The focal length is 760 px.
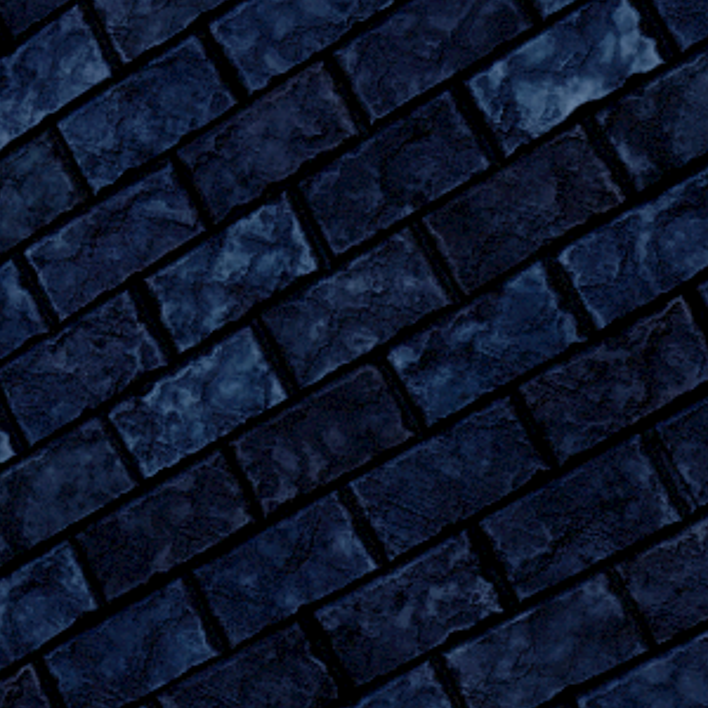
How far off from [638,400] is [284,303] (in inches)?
28.1

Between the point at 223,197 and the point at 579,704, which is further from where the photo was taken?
the point at 223,197

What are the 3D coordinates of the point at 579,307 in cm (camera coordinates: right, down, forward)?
(43, -8, 138)

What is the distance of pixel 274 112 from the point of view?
5.27 ft

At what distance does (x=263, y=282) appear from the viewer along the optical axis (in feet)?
5.18

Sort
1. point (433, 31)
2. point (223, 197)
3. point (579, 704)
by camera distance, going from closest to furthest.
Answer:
point (579, 704)
point (433, 31)
point (223, 197)

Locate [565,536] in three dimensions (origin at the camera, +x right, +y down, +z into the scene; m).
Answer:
(0.40, 0.34, 1.34)

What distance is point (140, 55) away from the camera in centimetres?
171

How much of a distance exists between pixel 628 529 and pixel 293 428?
26.7 inches

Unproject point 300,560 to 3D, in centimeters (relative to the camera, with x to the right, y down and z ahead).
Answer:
(-10, 41, 150)

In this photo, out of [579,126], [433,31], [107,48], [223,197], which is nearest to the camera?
[579,126]

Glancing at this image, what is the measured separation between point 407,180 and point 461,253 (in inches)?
7.0

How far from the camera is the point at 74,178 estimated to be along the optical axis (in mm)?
1728

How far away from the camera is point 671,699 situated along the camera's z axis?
125cm

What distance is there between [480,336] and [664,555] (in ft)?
1.76

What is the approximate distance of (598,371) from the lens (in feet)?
4.44

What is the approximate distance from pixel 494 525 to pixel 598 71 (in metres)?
0.87

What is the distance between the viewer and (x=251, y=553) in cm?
153

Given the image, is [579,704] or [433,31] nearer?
[579,704]

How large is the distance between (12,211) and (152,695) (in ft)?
3.39

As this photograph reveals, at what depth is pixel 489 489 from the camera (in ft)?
4.57

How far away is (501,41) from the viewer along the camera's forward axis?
1478 millimetres
